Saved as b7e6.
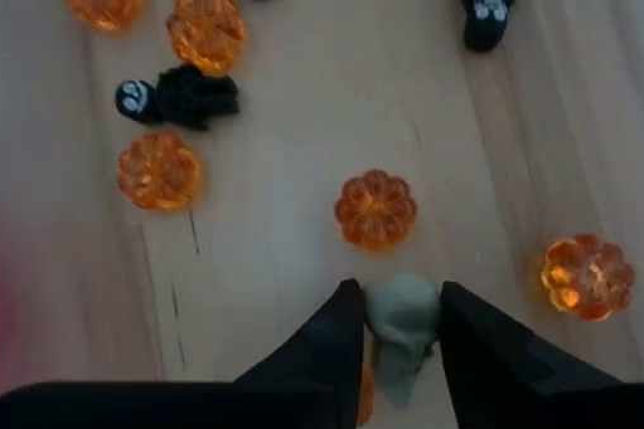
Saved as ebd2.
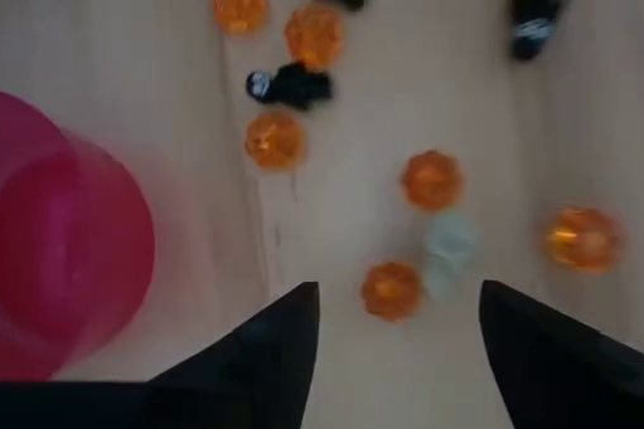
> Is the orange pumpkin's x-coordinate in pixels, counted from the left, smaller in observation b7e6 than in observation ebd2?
yes
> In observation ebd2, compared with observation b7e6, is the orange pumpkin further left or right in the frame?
right
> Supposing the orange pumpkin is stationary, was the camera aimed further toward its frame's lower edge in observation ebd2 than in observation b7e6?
no
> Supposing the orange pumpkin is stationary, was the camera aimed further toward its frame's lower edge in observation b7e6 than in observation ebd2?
yes
